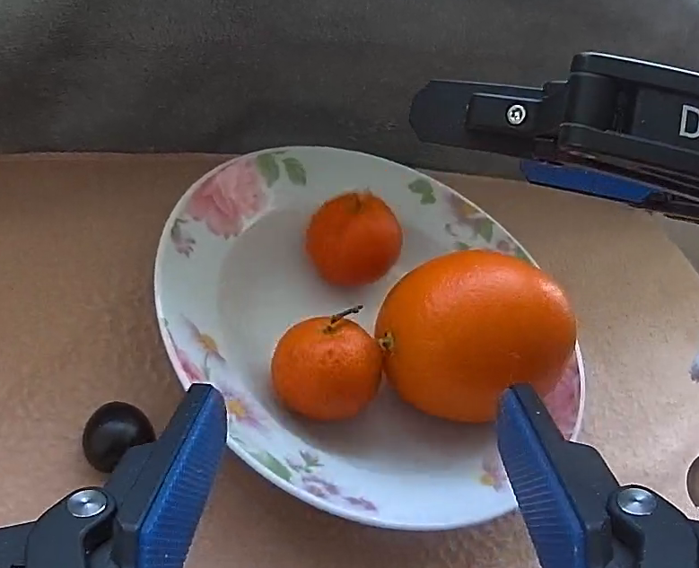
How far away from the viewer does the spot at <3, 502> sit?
13.4 cm
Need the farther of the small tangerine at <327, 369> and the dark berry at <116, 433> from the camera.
the small tangerine
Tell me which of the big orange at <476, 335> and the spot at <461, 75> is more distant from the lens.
the spot at <461, 75>
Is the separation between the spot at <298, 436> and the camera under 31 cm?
yes
